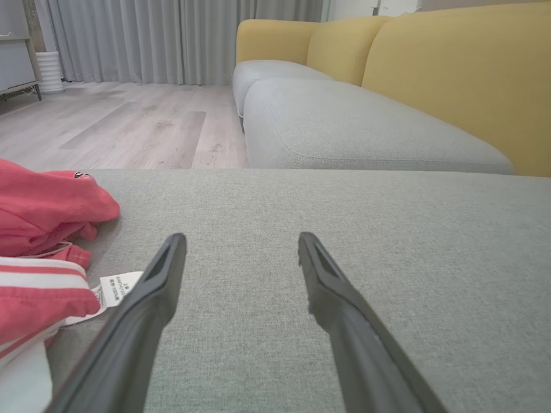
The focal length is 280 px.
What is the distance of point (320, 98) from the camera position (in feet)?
3.191

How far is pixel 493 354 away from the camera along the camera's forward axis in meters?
0.181

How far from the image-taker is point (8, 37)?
1.781 m

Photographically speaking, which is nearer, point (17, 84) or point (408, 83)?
point (408, 83)

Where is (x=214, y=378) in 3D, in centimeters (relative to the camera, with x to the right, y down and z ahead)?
(-3.3, 9.6, 14.8)

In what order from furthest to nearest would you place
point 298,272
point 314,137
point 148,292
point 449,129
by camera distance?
point 449,129 → point 314,137 → point 298,272 → point 148,292

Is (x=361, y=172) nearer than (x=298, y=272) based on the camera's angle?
No

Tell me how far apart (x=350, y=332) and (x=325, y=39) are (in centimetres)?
241.8

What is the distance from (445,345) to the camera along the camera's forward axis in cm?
18.2

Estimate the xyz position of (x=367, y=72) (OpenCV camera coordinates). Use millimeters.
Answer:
(469, -688, 1530)

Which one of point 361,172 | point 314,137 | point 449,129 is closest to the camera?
point 361,172

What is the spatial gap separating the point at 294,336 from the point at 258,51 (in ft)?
9.210

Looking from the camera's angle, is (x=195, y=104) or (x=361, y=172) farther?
(x=195, y=104)

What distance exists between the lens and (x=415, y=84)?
1139 mm

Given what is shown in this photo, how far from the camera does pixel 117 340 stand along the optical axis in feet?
0.191

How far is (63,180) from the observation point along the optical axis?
193 millimetres

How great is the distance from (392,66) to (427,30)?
211 millimetres

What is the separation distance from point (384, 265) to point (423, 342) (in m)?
0.067

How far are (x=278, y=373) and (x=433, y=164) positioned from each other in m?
0.611

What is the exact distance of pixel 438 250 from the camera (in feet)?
0.856

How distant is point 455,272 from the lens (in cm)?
23.8

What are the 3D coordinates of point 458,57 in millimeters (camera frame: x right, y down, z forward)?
(566, -462, 940)

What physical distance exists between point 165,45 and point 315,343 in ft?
12.245
